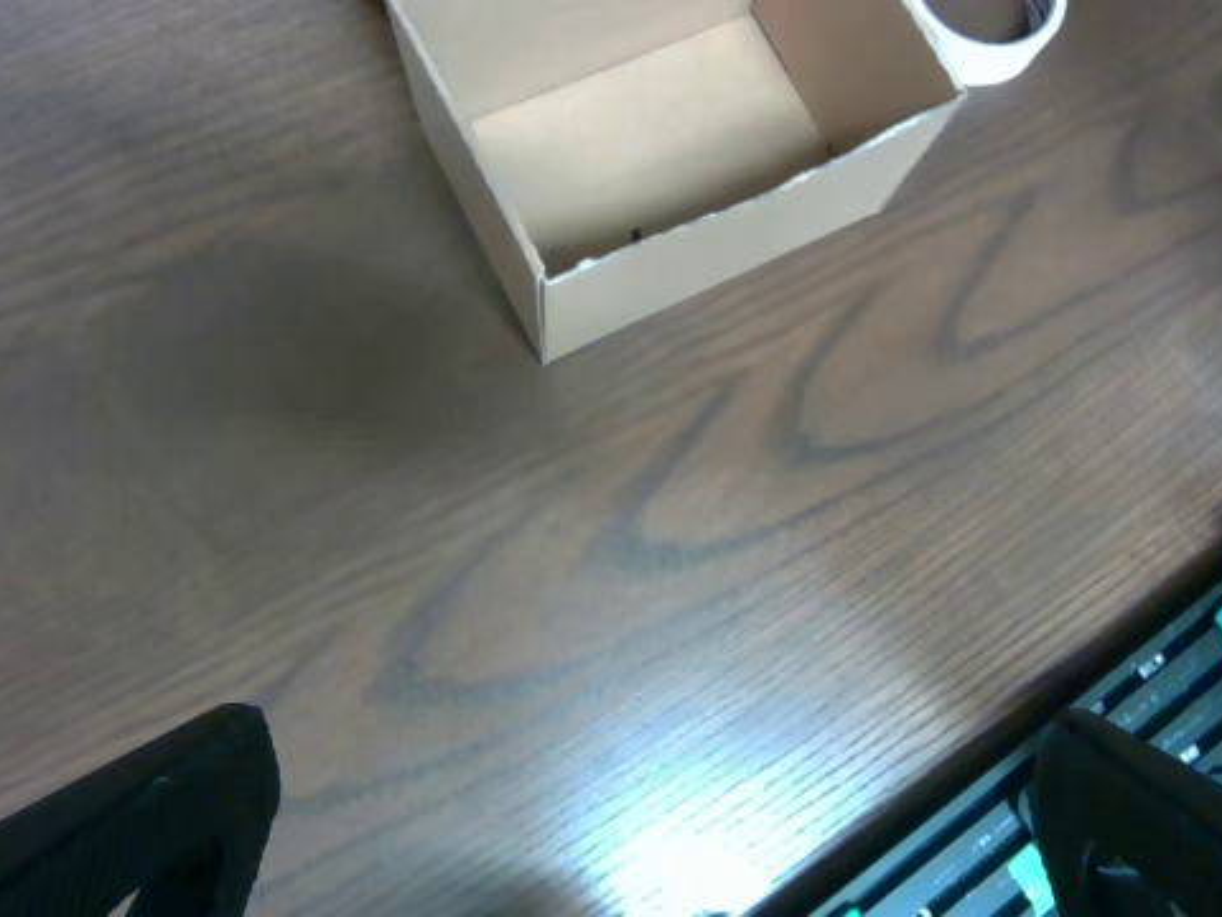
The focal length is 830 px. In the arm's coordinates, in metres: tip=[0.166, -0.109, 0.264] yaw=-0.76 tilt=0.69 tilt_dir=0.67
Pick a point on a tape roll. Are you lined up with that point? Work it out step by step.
Tape roll: at (983, 62)
Going straight down, the gripper lands at: (577, 677)
Gap right in the image ≈ 0.202 m
Gap up in the image ≈ 0.311 m
Image right, in the arm's axes = (cos(yaw), sin(yaw)) = (cos(-0.76), sin(-0.76)) = (0.725, -0.689)
Image up, in the arm's axes = (-sin(yaw), cos(yaw)) = (0.689, 0.725)
Move = gap right × image right + gap up × image up = 0.202 × (0.725, -0.689) + 0.311 × (0.689, 0.725) = (0.361, 0.086) m
New position = tip + move = (0.166, -0.109) + (0.361, 0.086) = (0.527, -0.023) m
Distance to move = √(0.361² + 0.086²) = 0.371 m
Lined up (within 0.02 m)? 0.371 ≥ 0.02, so no
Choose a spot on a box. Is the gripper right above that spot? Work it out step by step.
Box: at (668, 136)
Going straight down, the gripper lands at: (577, 677)
Gap right in the image ≈ 0.039 m
Gap up in the image ≈ 0.266 m
Image right, in the arm's axes = (cos(yaw), sin(yaw)) = (cos(-0.76), sin(-0.76)) = (0.725, -0.689)
Image up, in the arm's axes = (-sin(yaw), cos(yaw)) = (0.689, 0.725)
Move = gap right × image right + gap up × image up = 0.039 × (0.725, -0.689) + 0.266 × (0.689, 0.725) = (0.212, 0.166) m
New position = tip + move = (0.166, -0.109) + (0.212, 0.166) = (0.378, 0.057) m
Distance to move = √(0.212² + 0.166²) = 0.269 m
Lined up (within 0.02 m)? 0.269 ≥ 0.02, so no
